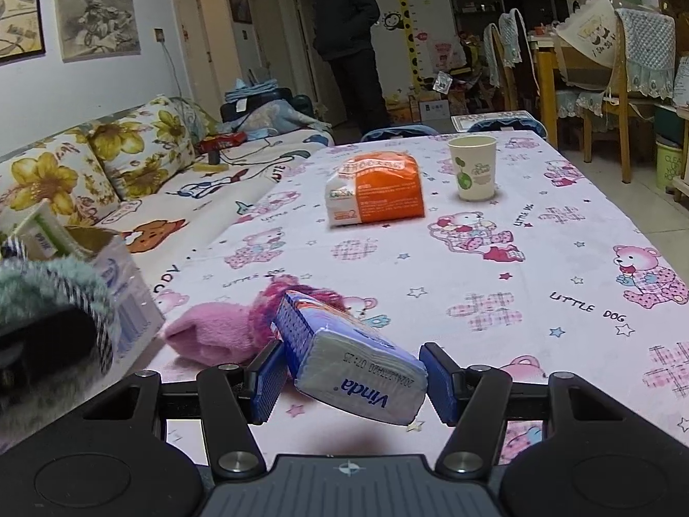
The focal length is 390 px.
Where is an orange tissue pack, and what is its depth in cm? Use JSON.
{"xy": [375, 188], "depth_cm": 42.2}
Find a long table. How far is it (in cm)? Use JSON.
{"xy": [556, 261], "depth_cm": 30.6}
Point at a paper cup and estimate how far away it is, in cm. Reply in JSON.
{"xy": [473, 168], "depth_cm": 43.7}
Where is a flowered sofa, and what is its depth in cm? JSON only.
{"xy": [91, 173], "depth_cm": 100.8}
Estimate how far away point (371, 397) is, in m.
0.109
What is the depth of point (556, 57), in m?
1.568
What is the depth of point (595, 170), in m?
1.706
